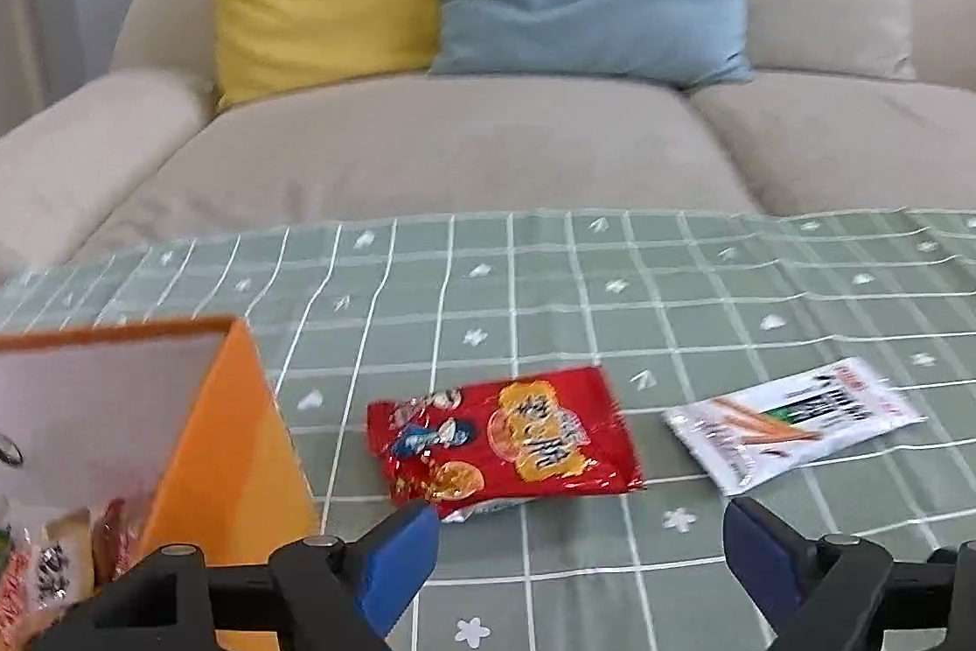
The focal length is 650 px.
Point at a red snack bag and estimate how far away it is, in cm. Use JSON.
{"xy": [512, 440], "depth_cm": 29.6}
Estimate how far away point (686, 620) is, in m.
0.249
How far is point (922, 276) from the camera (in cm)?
46.9
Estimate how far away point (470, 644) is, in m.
0.240
